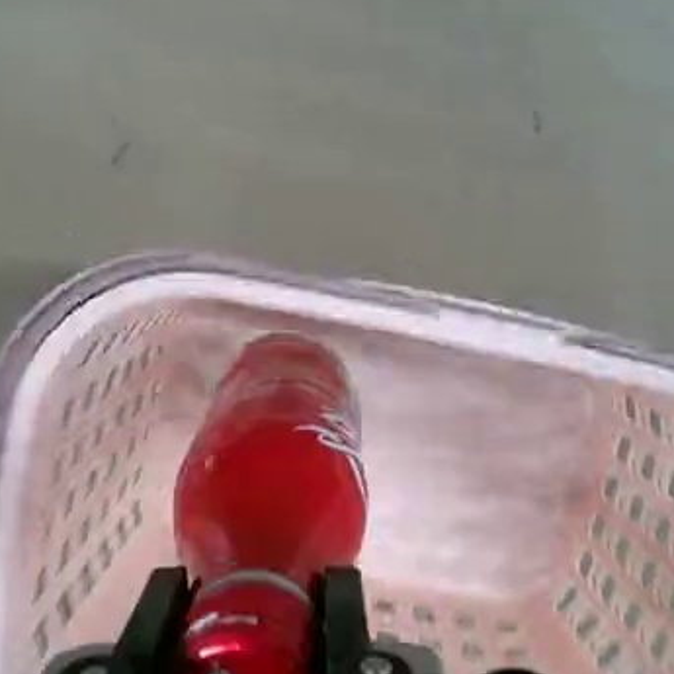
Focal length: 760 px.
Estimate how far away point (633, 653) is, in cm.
35.2
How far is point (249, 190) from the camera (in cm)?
38.2
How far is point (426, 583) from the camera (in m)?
0.44
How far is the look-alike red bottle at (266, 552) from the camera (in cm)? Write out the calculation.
Real size ≈ 4.0 cm
Edge pixels: (179, 551), (357, 554)
Apparent size = √((357 - 179)² + (554 - 551)²) = 178 px
Depth = focal length · real size / apparent size = 760 · 4.0 / 178 = 17.1 cm
